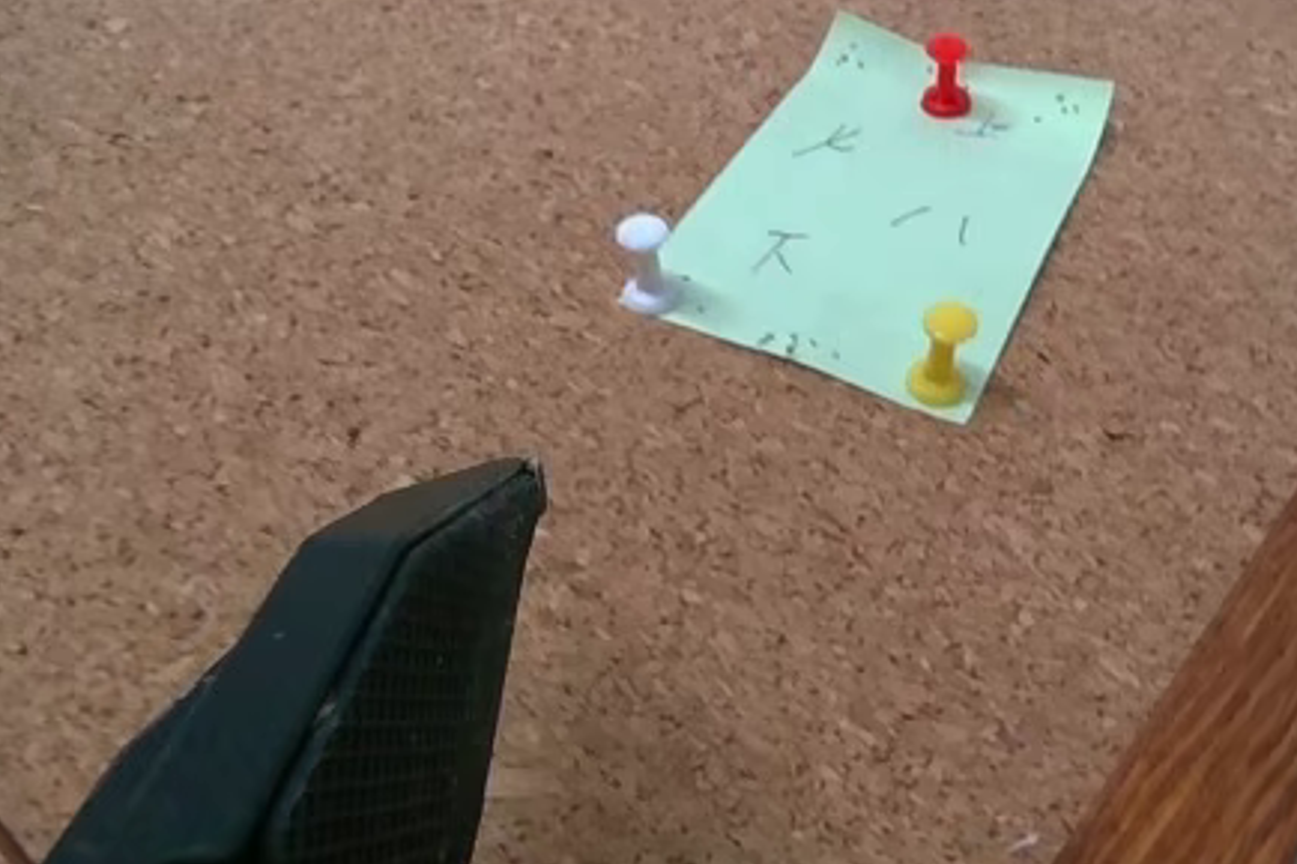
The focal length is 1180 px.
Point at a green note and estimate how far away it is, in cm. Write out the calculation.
Location: (889, 213)
Endpoints: (741, 149), (1047, 259)
Apparent span = sqrt((1047 - 741)^2 + (259 - 149)^2) = 325 px
Actual span: about 5.1 cm
Depth = focal length * actual span / apparent span = 1180 * 5.1 / 325 = 18.5 cm
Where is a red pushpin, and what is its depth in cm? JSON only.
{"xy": [942, 73], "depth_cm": 19.2}
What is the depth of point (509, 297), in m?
0.16
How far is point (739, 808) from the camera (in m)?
0.11
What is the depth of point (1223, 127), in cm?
19.7
